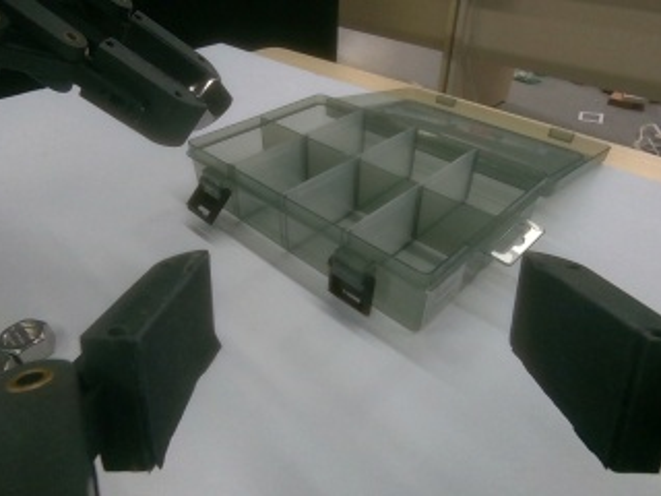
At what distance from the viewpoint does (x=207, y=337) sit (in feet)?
0.289

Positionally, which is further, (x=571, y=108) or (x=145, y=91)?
(x=571, y=108)

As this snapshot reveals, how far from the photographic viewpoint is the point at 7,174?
35.0 cm

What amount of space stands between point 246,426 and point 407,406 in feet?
0.230

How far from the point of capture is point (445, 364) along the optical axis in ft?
0.702

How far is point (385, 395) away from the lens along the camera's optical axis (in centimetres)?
20.1

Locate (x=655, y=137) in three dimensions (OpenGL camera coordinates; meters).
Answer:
(1.393, 0.473, -1.930)

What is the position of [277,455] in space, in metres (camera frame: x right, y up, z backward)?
(-0.021, -0.083, -0.180)

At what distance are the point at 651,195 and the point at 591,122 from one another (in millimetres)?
2057

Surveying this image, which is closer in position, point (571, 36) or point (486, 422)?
point (486, 422)

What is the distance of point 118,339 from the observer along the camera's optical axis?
6.1cm

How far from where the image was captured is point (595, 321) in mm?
77

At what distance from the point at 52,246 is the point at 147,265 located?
0.069 m

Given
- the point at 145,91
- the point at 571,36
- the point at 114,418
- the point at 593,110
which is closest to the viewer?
the point at 114,418

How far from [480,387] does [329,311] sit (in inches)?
3.28

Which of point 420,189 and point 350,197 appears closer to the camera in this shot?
point 420,189

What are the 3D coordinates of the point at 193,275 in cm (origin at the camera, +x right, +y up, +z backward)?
(-2.5, -0.5, -8.1)

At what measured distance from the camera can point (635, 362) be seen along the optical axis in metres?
0.069

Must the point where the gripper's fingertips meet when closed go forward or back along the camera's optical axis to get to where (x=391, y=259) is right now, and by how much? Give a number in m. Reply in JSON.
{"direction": "forward", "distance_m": 0.098}

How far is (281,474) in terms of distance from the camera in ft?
0.570

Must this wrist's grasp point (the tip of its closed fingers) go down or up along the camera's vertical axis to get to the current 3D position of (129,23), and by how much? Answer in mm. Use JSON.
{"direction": "up", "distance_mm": 93}

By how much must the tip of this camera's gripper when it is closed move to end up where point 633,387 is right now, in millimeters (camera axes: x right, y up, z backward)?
(39, -15, 43)

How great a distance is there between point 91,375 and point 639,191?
1.261 feet

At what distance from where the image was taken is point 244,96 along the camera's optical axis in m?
0.483

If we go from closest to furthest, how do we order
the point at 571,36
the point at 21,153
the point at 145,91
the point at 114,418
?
the point at 114,418 < the point at 145,91 < the point at 21,153 < the point at 571,36

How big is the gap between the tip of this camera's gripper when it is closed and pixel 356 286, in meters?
0.111

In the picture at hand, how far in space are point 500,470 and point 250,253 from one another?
0.176 m
